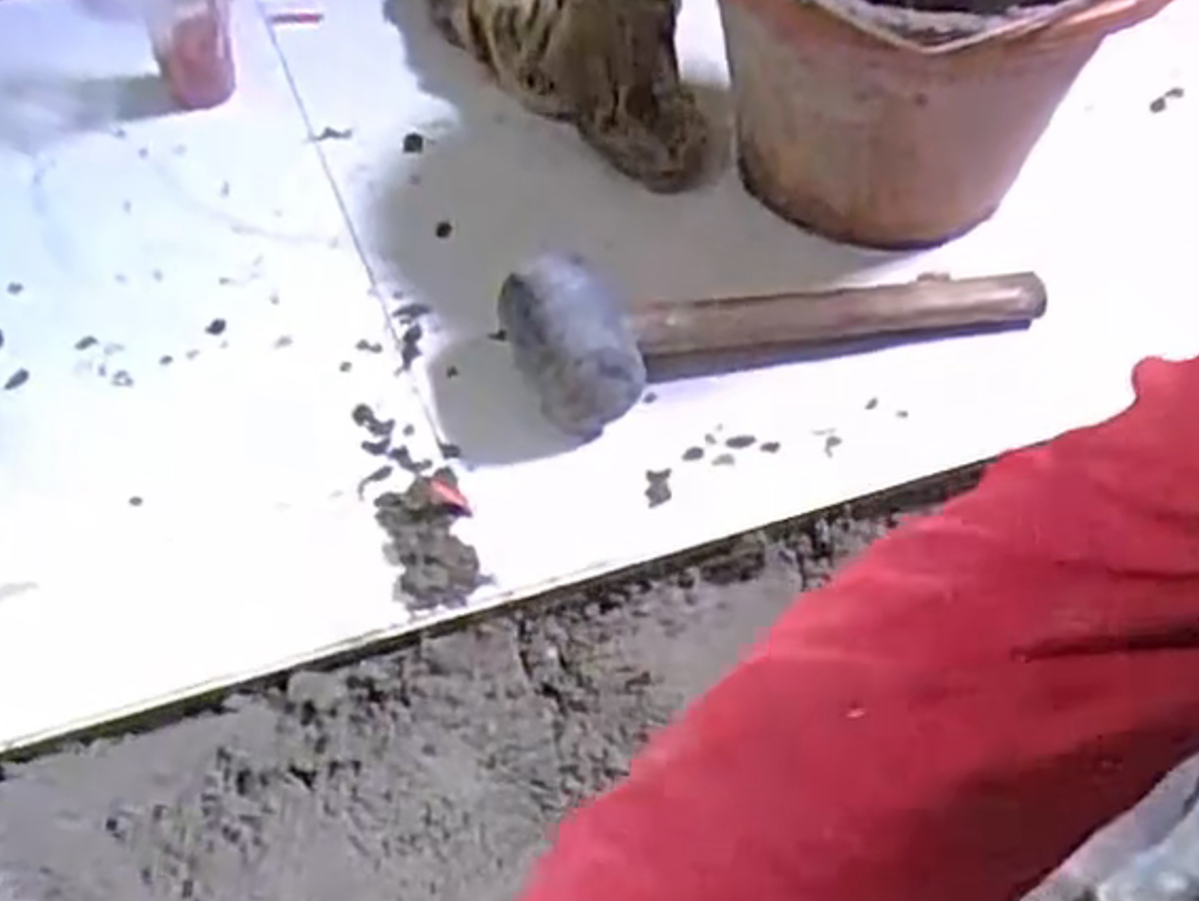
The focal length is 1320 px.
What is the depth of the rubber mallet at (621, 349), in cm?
64.6
